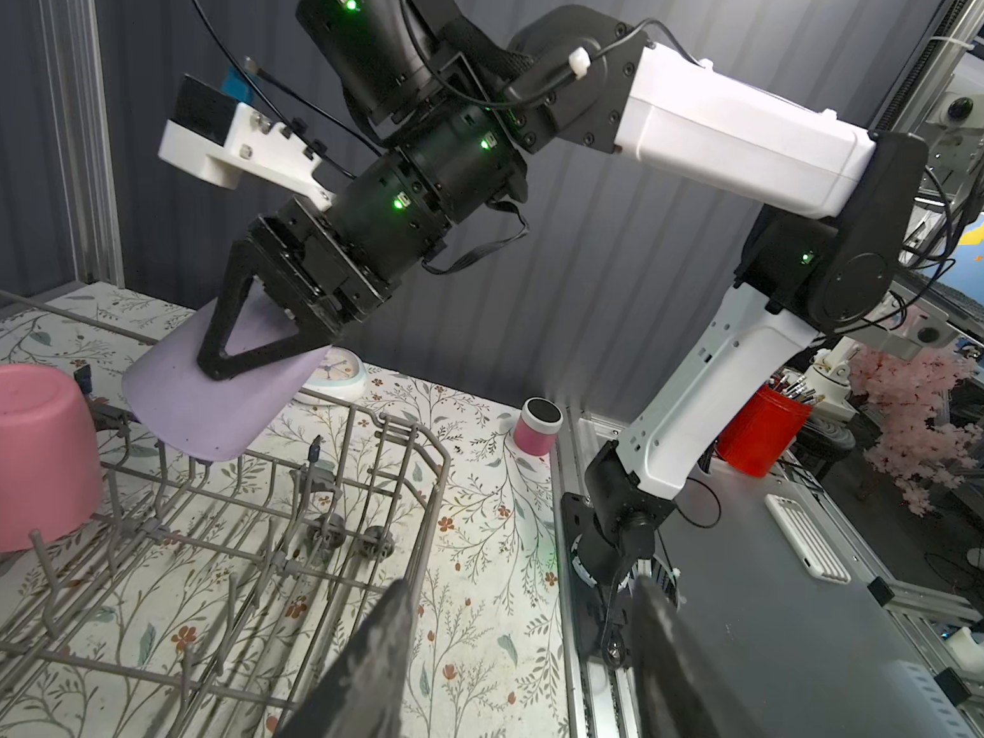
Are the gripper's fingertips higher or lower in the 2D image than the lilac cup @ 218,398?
Lower.

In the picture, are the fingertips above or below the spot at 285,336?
Below.

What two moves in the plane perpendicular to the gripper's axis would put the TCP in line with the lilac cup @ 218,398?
Left: 16.9 cm, down: 4.2 cm.

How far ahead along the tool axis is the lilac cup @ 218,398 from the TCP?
Roughly 14.8 cm.

